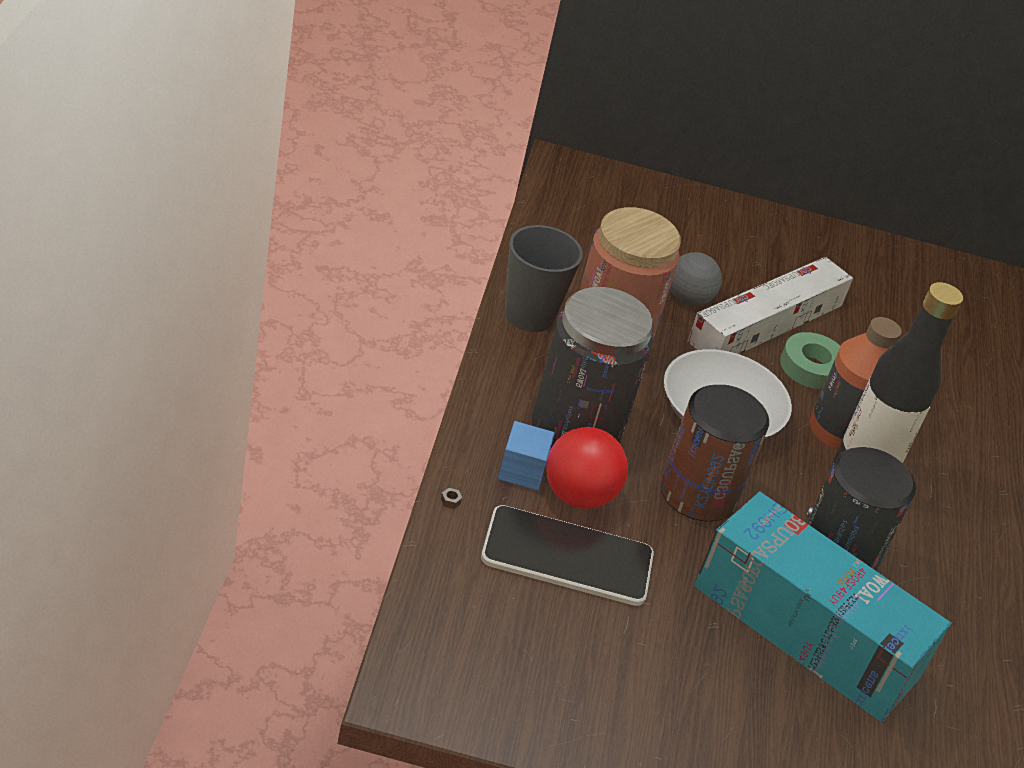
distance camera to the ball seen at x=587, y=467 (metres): 1.42
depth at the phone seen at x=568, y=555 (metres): 1.41
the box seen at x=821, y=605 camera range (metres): 1.33
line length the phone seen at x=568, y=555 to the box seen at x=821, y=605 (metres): 0.22
